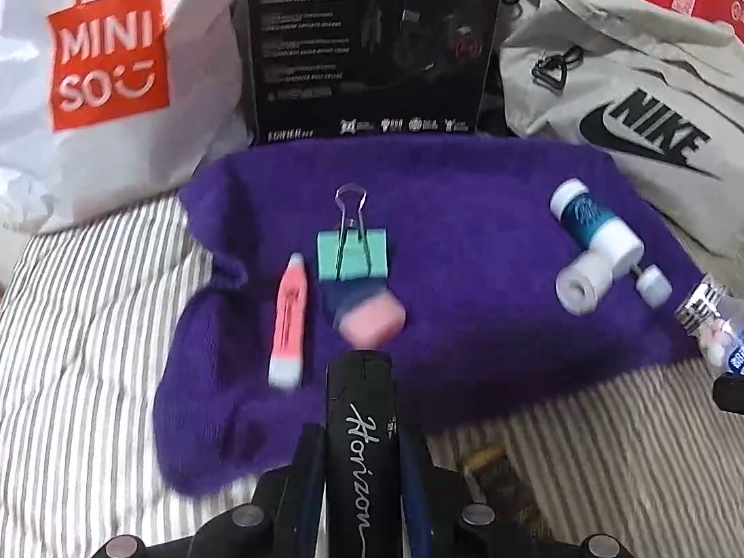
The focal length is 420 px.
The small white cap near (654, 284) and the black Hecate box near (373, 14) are 29.2 cm apart.
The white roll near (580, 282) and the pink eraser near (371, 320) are 13.2 cm apart.
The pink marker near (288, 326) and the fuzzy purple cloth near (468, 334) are 9.9 cm apart.
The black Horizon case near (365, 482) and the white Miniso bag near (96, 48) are 28.0 cm apart.
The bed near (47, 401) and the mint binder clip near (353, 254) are 21.0 cm apart.
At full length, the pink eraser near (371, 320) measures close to 3.5 cm.
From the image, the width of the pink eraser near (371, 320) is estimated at 2.5 cm.
